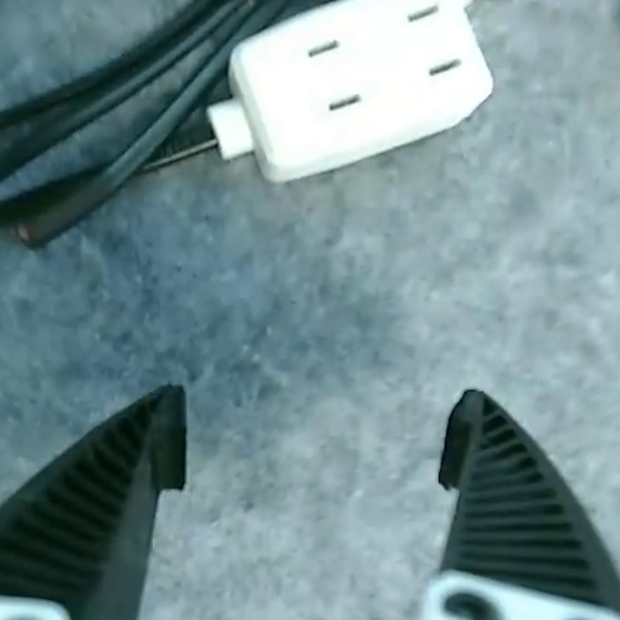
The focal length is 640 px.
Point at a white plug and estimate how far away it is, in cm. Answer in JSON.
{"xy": [375, 70], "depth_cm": 13.2}
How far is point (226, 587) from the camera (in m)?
0.138
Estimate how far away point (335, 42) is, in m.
0.132
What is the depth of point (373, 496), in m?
0.143
